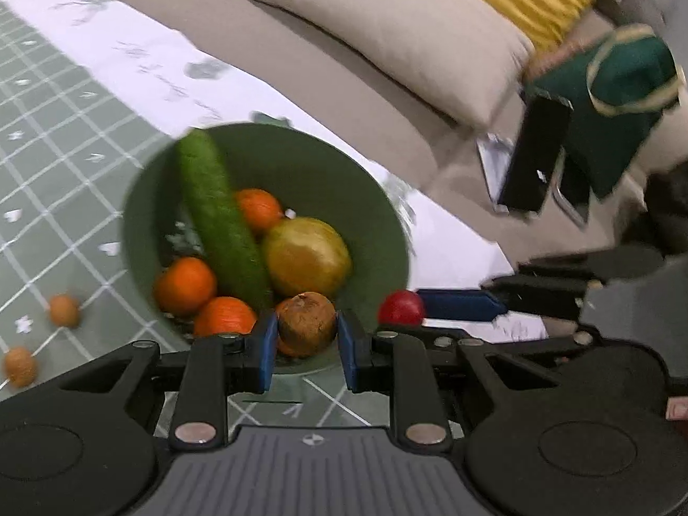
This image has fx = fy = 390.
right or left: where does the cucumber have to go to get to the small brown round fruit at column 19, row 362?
Left

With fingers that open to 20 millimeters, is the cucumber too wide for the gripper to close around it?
Yes

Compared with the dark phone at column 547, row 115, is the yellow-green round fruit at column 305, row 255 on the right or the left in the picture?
Left

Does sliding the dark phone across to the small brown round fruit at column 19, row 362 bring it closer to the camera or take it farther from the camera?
Closer

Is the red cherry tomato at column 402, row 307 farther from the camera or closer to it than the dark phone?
Closer

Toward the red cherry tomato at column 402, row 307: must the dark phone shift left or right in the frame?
Left

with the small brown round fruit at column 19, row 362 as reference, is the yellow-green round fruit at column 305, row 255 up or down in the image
Up

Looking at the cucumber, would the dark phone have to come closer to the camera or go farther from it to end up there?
Closer

